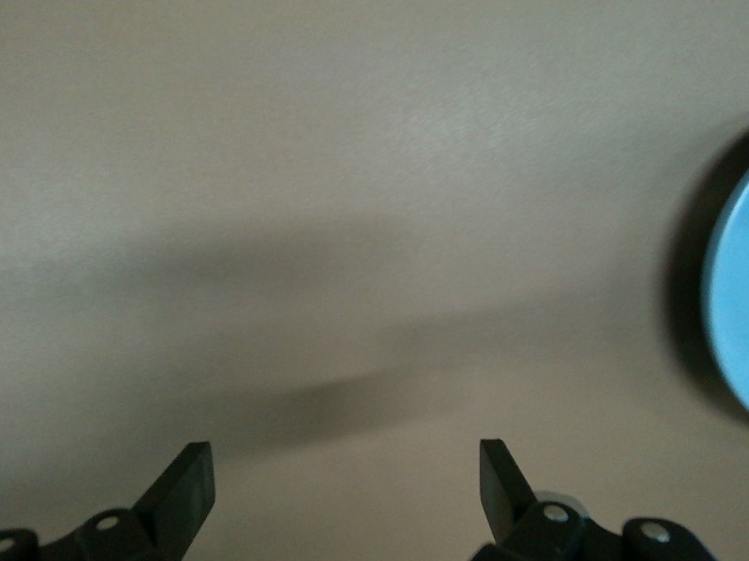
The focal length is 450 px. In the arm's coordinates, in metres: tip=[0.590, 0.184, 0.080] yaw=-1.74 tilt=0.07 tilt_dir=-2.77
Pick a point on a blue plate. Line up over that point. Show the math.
Blue plate: at (727, 260)
Going straight down, the gripper lands at: (350, 365)
Offset right in the image ≈ 0.202 m
Offset up in the image ≈ 0.054 m
Image right, in the arm's axes = (cos(yaw), sin(yaw)) = (cos(-1.74), sin(-1.74)) = (-0.168, -0.986)
Image up, in the arm's axes = (-sin(yaw), cos(yaw)) = (0.986, -0.168)
Move = offset right × image right + offset up × image up = 0.202 × (-0.168, -0.986) + 0.054 × (0.986, -0.168) = (0.019, -0.208) m
Target = tip + move = (0.590, 0.184) + (0.019, -0.208) = (0.609, -0.024) m
Length of the move = √(0.019² + (-0.208)²) = 0.209 m
Lined up before moving (within 0.02 m)? 0.209 ≥ 0.02, so no
